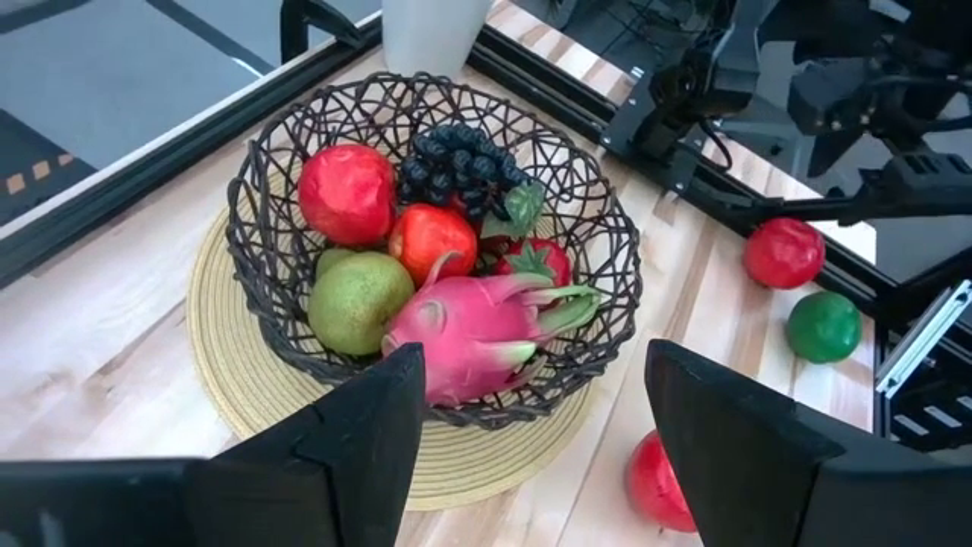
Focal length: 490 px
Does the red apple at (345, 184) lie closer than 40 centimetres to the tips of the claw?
yes

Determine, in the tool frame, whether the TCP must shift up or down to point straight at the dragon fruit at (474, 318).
down

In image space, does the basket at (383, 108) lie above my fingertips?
yes

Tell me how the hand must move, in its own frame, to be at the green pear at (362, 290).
left: 10.2 centimetres; down: 7.1 centimetres; forward: 22.7 centimetres

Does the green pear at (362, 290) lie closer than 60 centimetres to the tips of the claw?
yes

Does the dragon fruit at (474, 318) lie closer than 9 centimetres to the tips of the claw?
no

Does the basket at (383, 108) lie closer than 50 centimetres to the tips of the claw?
yes

